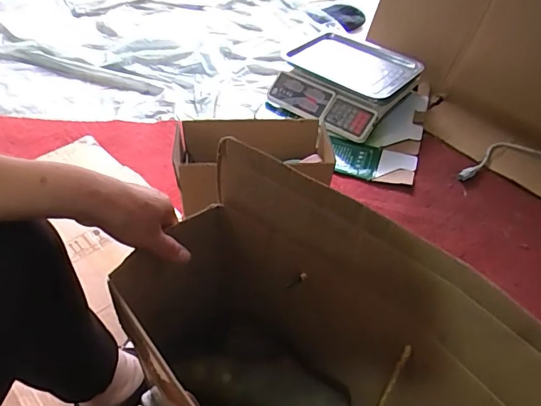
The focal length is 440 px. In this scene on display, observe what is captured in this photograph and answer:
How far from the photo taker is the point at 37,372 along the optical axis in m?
0.469

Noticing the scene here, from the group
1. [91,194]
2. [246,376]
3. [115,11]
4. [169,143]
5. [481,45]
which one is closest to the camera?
[91,194]

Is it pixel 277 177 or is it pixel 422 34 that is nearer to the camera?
pixel 277 177

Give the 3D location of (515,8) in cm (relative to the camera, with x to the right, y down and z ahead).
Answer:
(67.2, -53.5, 119.7)

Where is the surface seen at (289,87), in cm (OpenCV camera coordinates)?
(5.5, -33.5, 126.8)

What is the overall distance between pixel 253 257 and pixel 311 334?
0.119m

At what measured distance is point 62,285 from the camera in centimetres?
43.9

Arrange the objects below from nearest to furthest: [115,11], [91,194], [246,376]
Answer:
1. [91,194]
2. [246,376]
3. [115,11]

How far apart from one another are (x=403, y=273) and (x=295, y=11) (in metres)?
1.633

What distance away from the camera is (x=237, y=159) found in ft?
1.323

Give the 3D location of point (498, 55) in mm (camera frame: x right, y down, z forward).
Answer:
(671, -435, 1281)

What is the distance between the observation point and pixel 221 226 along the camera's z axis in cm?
47.7

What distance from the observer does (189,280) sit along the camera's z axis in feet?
1.717

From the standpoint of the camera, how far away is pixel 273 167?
0.379 m

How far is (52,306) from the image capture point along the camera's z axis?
44.3 centimetres

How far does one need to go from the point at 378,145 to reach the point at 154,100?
2.181 feet

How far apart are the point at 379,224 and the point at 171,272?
0.272m

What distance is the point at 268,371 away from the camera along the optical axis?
1.497ft

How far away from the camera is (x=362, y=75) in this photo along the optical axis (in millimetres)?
1314

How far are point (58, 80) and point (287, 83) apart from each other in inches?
29.53

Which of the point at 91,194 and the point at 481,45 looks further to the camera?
the point at 481,45

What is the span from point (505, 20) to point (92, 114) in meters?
1.218
